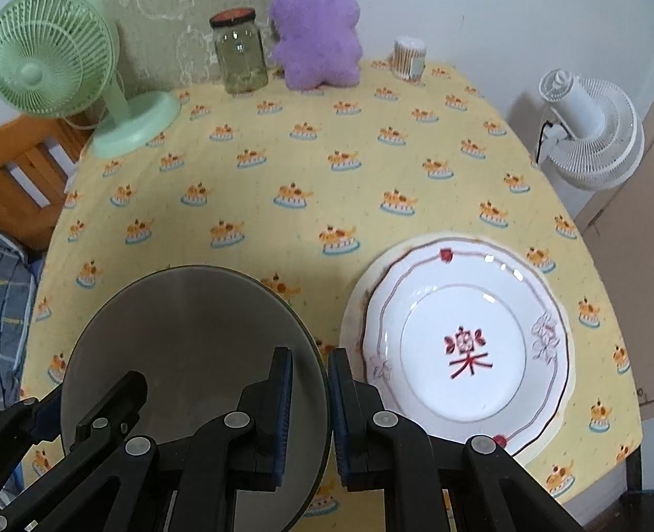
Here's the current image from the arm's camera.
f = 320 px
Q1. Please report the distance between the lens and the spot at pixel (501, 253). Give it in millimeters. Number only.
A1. 247

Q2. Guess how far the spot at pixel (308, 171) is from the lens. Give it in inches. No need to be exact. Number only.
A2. 14

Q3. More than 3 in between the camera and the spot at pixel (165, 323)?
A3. yes

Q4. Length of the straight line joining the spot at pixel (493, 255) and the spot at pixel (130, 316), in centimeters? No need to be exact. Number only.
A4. 27

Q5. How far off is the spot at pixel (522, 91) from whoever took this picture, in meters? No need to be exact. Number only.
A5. 0.60

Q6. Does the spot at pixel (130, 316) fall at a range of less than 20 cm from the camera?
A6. yes

